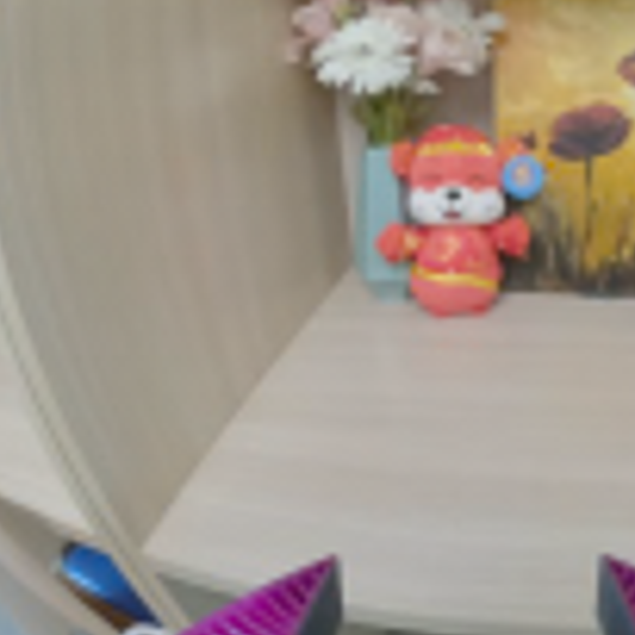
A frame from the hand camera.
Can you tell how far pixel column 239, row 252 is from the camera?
566 millimetres.
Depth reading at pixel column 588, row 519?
The depth is 341 millimetres.
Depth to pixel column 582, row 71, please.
Its depth is about 558 millimetres.
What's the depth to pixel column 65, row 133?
Approximately 337 millimetres.
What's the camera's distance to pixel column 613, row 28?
The camera is 524 millimetres from pixel column 613, row 28.
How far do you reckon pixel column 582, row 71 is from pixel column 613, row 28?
Roughly 73 millimetres in a straight line.
